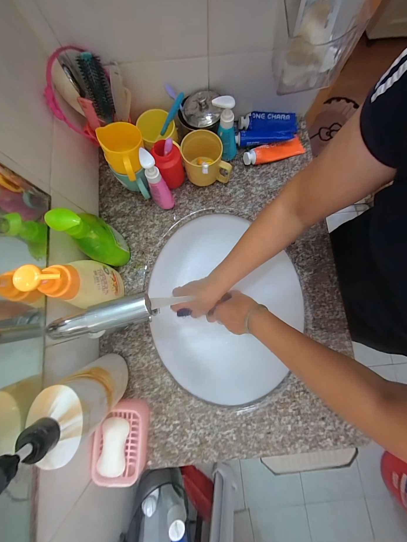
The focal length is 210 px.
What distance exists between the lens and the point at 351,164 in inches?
8.81

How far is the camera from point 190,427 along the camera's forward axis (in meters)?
0.445

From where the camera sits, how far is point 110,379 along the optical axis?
1.212 ft

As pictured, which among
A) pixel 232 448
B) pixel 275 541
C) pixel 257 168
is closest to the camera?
pixel 232 448

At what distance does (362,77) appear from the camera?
1307 mm

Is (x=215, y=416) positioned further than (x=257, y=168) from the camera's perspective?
No

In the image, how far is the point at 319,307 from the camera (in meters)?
0.465

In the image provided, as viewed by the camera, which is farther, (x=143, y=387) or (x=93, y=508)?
(x=93, y=508)

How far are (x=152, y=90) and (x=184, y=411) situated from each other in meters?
0.670

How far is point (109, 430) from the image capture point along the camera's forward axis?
1.361ft

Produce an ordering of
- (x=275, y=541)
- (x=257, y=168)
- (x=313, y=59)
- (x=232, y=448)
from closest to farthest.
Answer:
(x=313, y=59)
(x=232, y=448)
(x=257, y=168)
(x=275, y=541)

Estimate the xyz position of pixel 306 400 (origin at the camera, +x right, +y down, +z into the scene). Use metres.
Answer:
(0.209, 0.259, 0.444)

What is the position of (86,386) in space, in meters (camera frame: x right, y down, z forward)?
(-0.160, 0.157, 0.311)

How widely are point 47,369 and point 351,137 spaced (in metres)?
0.482

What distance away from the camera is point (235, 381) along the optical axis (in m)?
0.516

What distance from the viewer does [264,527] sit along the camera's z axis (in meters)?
1.145

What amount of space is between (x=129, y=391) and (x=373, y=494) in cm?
154.2

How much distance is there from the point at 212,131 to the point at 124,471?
2.206 ft

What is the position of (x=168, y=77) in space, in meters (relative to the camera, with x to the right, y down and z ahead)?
(-0.070, -0.397, 0.415)

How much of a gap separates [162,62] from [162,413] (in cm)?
68.0

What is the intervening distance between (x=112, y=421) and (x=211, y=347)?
261 mm

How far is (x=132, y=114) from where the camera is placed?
0.485 metres

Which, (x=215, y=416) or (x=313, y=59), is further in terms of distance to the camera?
(x=215, y=416)
